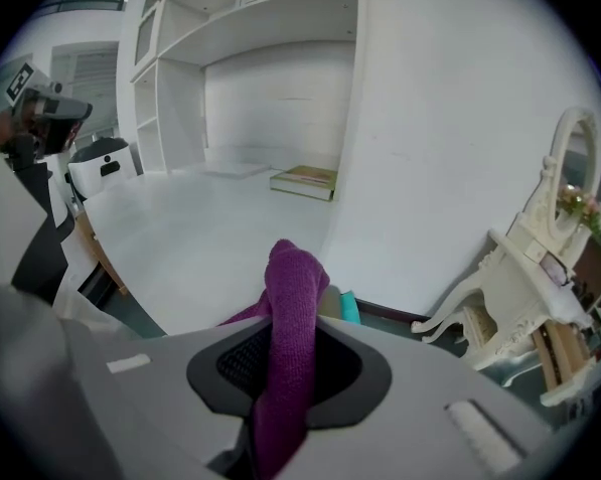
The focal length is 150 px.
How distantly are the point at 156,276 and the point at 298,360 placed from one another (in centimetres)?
18.0

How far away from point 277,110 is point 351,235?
1.979 feet

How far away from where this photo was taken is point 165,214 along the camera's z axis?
0.788ft

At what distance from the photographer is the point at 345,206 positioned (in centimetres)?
60.7

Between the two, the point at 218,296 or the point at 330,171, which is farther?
the point at 330,171

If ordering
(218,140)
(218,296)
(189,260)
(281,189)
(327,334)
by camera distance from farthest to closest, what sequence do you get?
1. (218,140)
2. (281,189)
3. (189,260)
4. (218,296)
5. (327,334)

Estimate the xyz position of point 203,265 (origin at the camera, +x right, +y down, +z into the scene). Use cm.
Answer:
(-11.4, 3.0, 16.0)

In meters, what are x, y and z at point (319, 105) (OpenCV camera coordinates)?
(0.069, -0.466, 0.424)

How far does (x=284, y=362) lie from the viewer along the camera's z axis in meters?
0.068

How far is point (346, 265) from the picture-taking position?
76.3 cm

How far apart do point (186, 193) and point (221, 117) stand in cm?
49.4

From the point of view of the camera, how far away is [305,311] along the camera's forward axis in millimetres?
84

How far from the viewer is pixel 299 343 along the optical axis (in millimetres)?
74

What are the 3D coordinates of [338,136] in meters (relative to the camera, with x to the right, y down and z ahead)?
(0.135, -0.362, 0.466)

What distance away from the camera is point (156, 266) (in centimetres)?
14.4

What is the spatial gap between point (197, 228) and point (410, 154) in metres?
0.646

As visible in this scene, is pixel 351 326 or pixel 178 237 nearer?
pixel 351 326

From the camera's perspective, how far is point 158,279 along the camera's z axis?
0.431ft

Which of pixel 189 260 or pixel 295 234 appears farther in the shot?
pixel 295 234

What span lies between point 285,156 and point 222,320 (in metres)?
0.586

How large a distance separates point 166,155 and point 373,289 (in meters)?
1.208

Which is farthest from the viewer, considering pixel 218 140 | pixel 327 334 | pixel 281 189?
pixel 218 140

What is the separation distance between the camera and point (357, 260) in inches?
28.52
